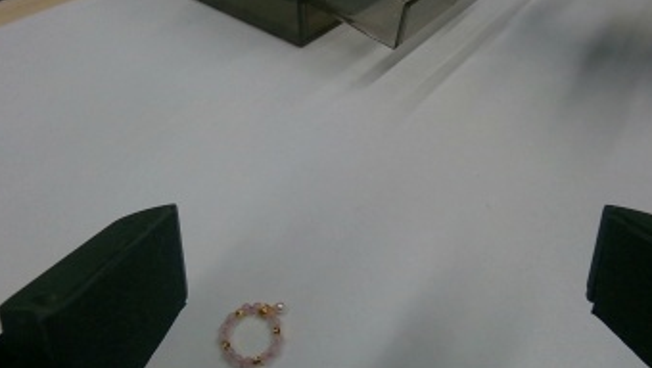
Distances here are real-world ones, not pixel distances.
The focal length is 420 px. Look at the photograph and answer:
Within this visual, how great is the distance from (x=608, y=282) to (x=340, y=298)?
12.4 centimetres

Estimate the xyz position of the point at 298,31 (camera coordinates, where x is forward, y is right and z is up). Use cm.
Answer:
(31.2, -2.0, 11.3)

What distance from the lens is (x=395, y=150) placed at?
0.819ft

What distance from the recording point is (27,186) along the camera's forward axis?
0.234 m

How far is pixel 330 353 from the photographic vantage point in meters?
0.172

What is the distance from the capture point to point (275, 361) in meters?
0.171

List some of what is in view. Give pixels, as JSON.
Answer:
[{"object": "small bead ring", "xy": [252, 336]}]

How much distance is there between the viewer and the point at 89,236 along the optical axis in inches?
8.36

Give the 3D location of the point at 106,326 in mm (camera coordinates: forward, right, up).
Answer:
(66, -34, -22)

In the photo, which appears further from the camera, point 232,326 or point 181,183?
point 181,183

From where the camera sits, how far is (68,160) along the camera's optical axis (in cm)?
24.7

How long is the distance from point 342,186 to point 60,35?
26.5cm

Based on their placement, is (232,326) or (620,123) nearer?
(232,326)

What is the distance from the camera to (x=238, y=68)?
30.6 cm

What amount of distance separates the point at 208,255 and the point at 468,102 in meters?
0.193

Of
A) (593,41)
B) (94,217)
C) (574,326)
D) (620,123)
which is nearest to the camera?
(574,326)

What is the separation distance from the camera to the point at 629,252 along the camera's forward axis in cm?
7.5

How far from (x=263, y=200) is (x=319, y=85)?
0.106 meters
